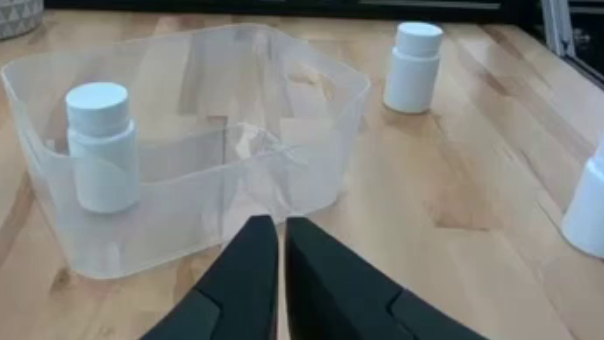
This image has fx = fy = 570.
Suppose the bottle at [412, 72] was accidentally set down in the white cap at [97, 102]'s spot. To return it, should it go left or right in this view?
Right.
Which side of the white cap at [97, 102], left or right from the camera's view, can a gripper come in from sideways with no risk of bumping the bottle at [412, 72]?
Left.
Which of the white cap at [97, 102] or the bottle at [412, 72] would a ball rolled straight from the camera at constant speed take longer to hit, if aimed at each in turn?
The bottle.
